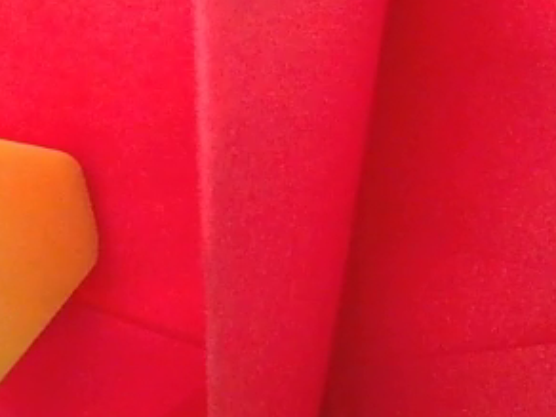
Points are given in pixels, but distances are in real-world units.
I'd like to know the distance between pixel (54, 202) and pixel (326, 351). -> roughly 3.9 centimeters
Depth of pixel (54, 202) from the viewer? -> 9.3 centimeters, roughly.
Work out how far pixel (353, 88) is from pixel (52, 58). -> roughly 4.4 centimeters
Report the depth value at pixel (52, 58). -> I'd say 10.5 centimeters.
Depth reading at pixel (381, 42)? -> Depth: 9.5 centimeters.
Please tell me whether pixel (113, 385) or pixel (14, 282) is farther from the camera. -> I think pixel (113, 385).
distance camera pixel (326, 351) -> Estimated at 9.4 centimeters.
